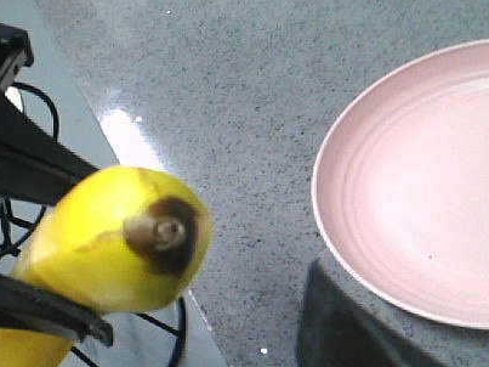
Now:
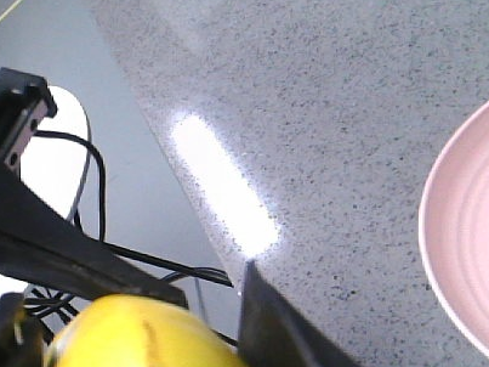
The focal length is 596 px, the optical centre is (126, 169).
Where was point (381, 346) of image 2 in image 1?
[279, 282]
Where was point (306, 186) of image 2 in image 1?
[224, 155]
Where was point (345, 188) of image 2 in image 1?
[255, 157]
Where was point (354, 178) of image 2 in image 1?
[264, 148]
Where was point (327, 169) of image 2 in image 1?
[242, 141]
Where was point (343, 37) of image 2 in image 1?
[260, 30]
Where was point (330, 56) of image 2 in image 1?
[249, 46]
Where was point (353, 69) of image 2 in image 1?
[267, 59]
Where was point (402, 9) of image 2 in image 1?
[309, 9]
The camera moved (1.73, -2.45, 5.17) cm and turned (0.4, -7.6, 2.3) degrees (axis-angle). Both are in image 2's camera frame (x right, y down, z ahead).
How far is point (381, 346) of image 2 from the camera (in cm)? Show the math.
Same point in image 1: (279, 282)
Lens distortion: small
Corrected for the turn = (279, 282) rotated by (-0.4, 7.6, -2.3) degrees = (372, 283)
Shift in y = 283 - 346 = -63 px
Pixels from centre = 283 - 169 = 114 px
Depth = (focal length * move down - pixels from centre * move ahead) / shift = (596 * (-2.45) - 114 * 5.17) / (-63) = (-1460.2 - 589.38) / (-63) = -2049.58 / (-63) = 32.5 cm
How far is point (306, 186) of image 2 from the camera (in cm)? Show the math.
Same point in image 1: (224, 155)
Lens distortion: small
Corrected for the turn = (224, 155) rotated by (-0.4, 7.6, -2.3) degrees = (307, 153)
Shift in y = 153 - 186 = -33 px
Pixels from centre = 153 - 169 = -16 px
Depth = (focal length * move down - pixels from centre * move ahead) / shift = (596 * (-2.45) - (-16) * 5.17) / (-33) = (-1460.2 - (-82.72)) / (-33) = -1377.48 / (-33) = 41.7 cm
